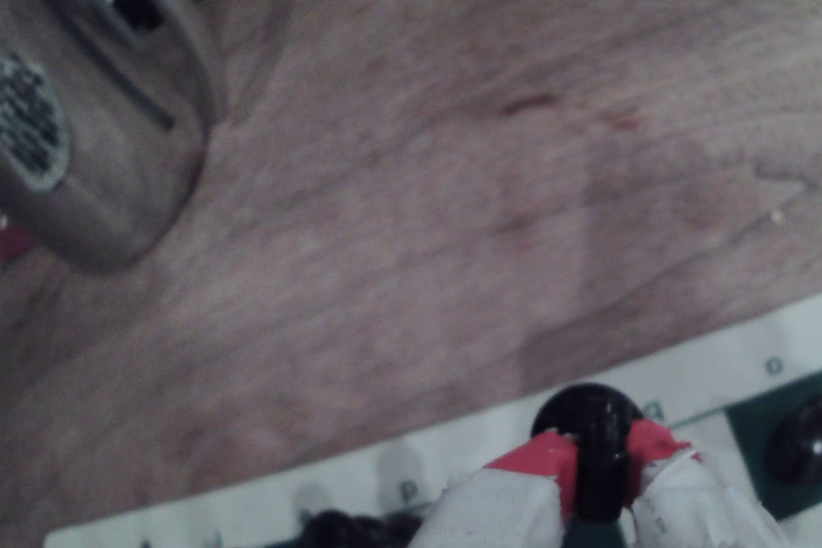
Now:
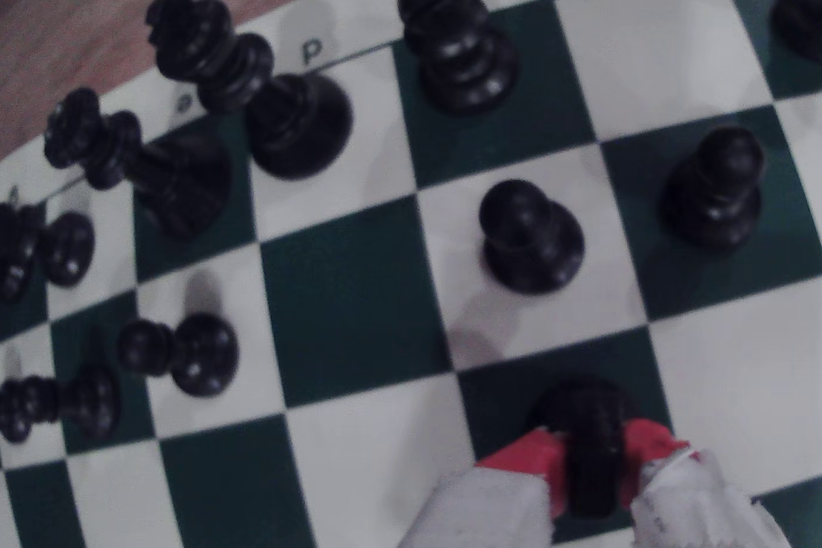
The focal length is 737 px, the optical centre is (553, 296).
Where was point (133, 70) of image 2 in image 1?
[247, 472]
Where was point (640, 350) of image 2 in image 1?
out of view
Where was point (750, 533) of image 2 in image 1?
on the gripper
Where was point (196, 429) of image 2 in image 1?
out of view
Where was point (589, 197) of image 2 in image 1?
out of view
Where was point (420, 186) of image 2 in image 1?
out of view
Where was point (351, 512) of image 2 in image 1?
out of view
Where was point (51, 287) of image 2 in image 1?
out of view
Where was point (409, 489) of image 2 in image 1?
out of view
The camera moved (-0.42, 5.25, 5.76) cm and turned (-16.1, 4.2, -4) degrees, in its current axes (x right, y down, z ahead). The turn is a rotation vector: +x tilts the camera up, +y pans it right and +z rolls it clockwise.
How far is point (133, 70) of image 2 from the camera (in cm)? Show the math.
In image 1: (247, 472)
Lens distortion: too large to triangulate
Depth by eye ≈ 16.0 cm
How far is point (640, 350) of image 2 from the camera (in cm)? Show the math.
In image 1: out of view, so can't triangulate
Depth by eye ≈ 13.4 cm
